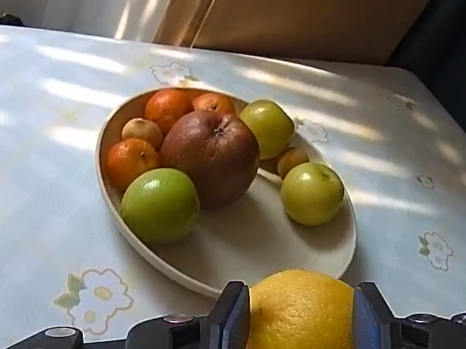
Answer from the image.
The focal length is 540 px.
<question>If y grows downward from the top of the photo, does the red apple @ (209, 147) have a bigger y than the green apple @ (162, 202)?</question>
<answer>no</answer>
<question>Treating the image as a 2D array with row 0 at the bottom, is the red apple @ (209, 147) in a lower-numbered row than the green apple @ (162, 202)?</question>
<answer>no</answer>
<question>Would rotating the camera to the right push the green apple @ (162, 202) further from the centre of view?</question>
<answer>yes</answer>
